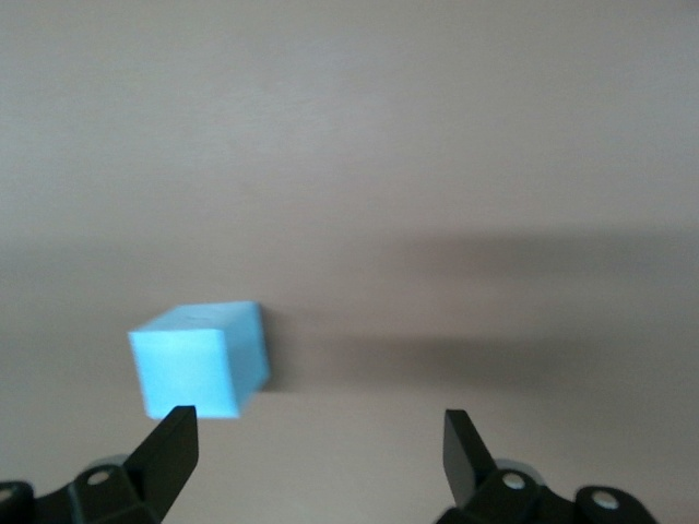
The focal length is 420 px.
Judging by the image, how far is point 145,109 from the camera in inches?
11.37

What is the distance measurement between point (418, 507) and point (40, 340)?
33.0 centimetres

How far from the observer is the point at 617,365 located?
28.1 cm

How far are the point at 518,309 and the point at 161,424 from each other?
0.229m

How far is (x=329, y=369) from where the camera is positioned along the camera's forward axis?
0.311 meters

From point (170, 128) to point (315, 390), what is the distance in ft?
0.700

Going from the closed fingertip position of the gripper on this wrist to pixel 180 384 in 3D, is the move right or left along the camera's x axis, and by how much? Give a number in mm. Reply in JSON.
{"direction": "left", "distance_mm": 91}

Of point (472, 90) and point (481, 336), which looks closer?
point (472, 90)

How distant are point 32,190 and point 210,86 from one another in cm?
16.2

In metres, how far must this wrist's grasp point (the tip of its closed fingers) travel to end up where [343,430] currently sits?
0.170

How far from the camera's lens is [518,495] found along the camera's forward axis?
99 millimetres

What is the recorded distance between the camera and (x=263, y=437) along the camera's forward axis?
331 millimetres

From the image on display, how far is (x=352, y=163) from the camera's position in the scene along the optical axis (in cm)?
27.7

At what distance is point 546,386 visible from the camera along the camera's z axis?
291 millimetres

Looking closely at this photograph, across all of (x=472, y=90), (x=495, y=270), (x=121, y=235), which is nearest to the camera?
(x=472, y=90)

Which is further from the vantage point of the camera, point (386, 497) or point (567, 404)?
point (386, 497)

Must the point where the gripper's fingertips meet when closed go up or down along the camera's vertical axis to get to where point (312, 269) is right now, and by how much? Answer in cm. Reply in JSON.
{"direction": "up", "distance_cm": 5.6}

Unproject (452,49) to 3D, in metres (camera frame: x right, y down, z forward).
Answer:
(0.061, -0.130, 0.255)

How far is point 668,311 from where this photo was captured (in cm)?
26.9

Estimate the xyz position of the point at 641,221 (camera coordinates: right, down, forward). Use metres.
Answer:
(0.180, -0.027, 0.260)

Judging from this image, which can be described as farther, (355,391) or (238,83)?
(355,391)

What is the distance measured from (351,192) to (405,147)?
0.149 feet

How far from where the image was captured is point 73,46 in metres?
0.286

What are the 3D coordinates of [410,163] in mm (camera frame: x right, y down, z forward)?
(37, -65, 272)

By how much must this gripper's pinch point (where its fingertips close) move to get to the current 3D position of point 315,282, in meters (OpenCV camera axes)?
(-0.015, -0.047, 0.135)

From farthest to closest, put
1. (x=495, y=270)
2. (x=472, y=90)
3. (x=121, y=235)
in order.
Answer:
1. (x=121, y=235)
2. (x=495, y=270)
3. (x=472, y=90)

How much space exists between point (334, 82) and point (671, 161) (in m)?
0.210
